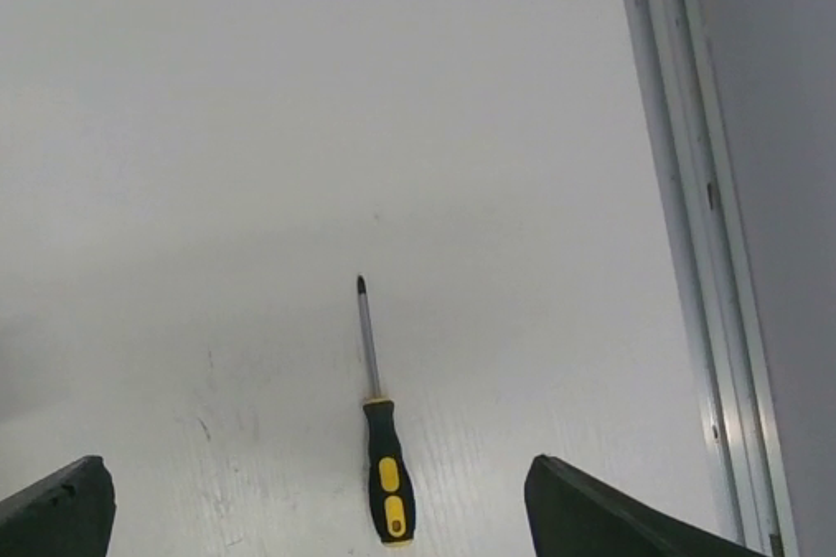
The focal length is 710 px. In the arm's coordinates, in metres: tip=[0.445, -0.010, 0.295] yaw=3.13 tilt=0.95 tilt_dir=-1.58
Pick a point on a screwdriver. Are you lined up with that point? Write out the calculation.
Screwdriver: at (391, 488)
Where the gripper would land, going straight down: (329, 444)
Offset right in the image ≈ 0.034 m
Offset up in the image ≈ -0.025 m
Image right, in the arm's axes = (cos(yaw), sin(yaw)) = (cos(3.13), sin(3.13)) = (-1.000, 0.012)
Image up, in the arm's axes = (-sin(yaw), cos(yaw)) = (-0.012, -1.000)
Move = offset right × image right + offset up × image up = 0.034 × (-1.000, 0.012) + (-0.025) × (-0.012, -1.000) = (-0.034, 0.025) m
Target = tip + move = (0.445, -0.010) + (-0.034, 0.025) = (0.411, 0.015) m
Distance to move = √((-0.034)² + 0.025²) = 0.042 m
Lined up (within 0.02 m)? 0.042 ≥ 0.02, so no
